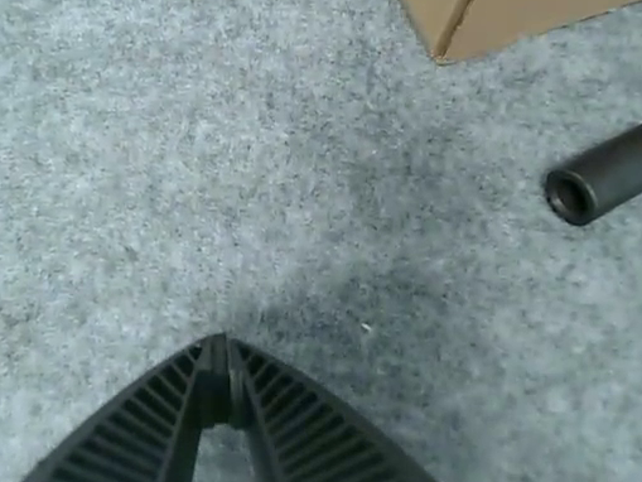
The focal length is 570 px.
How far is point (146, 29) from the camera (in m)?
0.185
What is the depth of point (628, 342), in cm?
16.1
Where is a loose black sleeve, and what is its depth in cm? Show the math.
Position in the image: (608, 172)
Edges: (597, 145), (626, 200)
Size in pixels = sqrt((626 - 597)**2 + (200 - 145)**2) = 62 px
True size ~ 1.7 cm
Depth = focal length * true size / size in pixels = 570 * 1.7 / 62 = 15.6 cm
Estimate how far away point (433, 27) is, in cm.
17.7
